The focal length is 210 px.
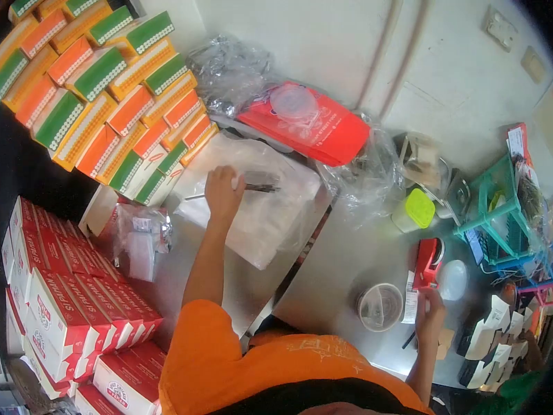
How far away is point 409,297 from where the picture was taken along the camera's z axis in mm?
507

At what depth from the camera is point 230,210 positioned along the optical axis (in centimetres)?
43.4

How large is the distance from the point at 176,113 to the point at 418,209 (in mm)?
699

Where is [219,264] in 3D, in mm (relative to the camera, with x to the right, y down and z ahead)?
(-112, 115, 404)

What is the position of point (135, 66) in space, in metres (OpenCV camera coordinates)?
(-0.284, -0.296, 0.297)

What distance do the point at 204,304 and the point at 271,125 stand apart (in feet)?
1.65

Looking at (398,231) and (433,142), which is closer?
(433,142)

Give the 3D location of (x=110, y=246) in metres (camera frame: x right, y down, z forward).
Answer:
(-0.570, 0.134, 0.563)

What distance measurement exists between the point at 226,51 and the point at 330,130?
1.408 feet

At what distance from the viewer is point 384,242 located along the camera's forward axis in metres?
0.66

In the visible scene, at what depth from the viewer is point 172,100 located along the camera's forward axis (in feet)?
1.46

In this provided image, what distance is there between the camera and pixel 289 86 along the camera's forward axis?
0.61 m

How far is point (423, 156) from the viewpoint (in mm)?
551

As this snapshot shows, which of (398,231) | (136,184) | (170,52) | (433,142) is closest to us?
(170,52)

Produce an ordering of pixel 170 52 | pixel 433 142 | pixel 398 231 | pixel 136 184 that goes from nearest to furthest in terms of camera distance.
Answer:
pixel 170 52 → pixel 136 184 → pixel 433 142 → pixel 398 231

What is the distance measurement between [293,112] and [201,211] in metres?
0.40

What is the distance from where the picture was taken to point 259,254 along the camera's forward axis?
568 mm

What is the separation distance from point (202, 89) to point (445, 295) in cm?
104.0

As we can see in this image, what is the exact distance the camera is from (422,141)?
0.57m

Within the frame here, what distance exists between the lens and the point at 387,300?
465 millimetres

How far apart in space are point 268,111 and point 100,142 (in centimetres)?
47.5

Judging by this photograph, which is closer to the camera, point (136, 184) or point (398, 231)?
point (136, 184)

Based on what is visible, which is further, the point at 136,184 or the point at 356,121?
the point at 356,121
